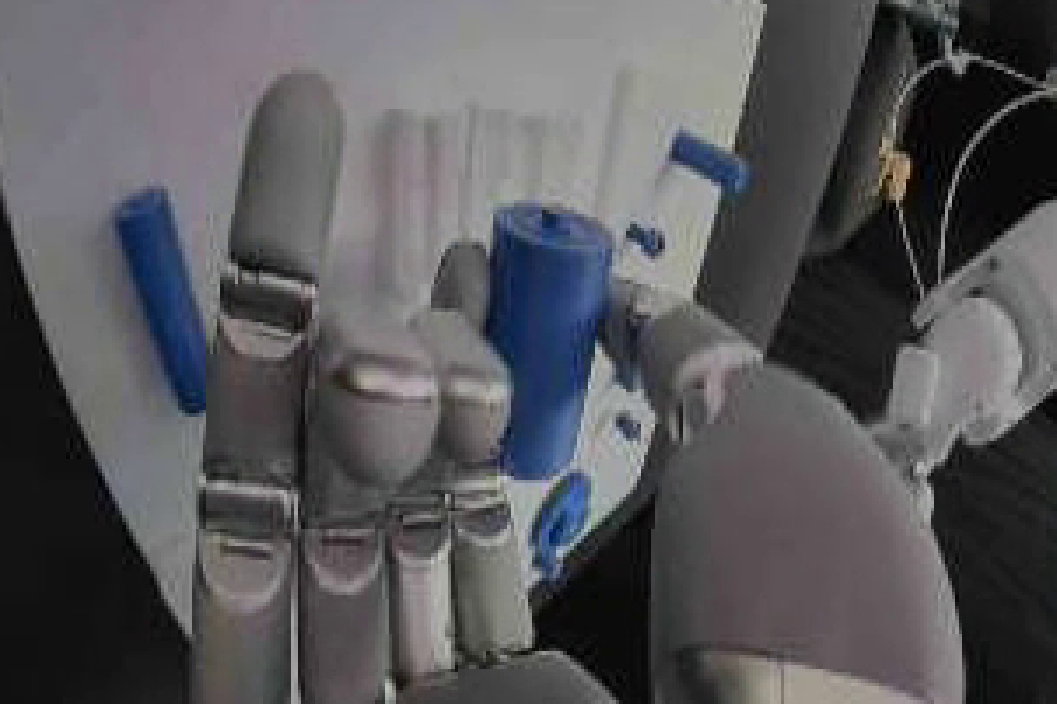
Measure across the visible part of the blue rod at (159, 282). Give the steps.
Actual size ≈ 5.0 cm
Endpoints: (137, 194), (194, 415)
Size in pixels = √((194 - 137)² + (415 - 194)²) = 228 px
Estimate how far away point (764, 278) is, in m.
0.537
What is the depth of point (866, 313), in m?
2.066
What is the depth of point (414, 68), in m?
0.129
